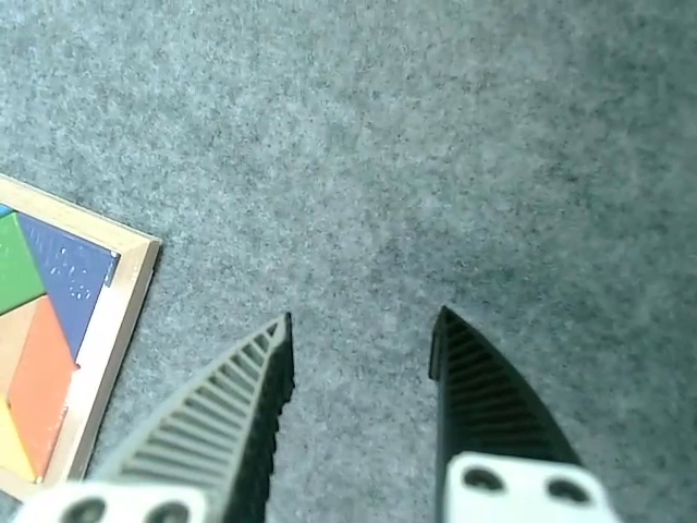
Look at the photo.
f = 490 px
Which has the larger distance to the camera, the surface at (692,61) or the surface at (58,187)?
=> surface at (58,187)
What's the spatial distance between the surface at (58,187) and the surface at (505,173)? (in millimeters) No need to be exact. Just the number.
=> 177
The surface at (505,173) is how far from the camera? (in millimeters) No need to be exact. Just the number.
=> 174
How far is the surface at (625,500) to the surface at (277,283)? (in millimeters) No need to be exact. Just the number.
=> 148
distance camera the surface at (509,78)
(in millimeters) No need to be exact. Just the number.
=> 172
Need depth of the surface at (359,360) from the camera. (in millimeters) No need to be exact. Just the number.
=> 187
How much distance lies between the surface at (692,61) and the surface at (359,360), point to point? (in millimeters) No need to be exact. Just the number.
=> 153
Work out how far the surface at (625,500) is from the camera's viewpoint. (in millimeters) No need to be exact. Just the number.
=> 175
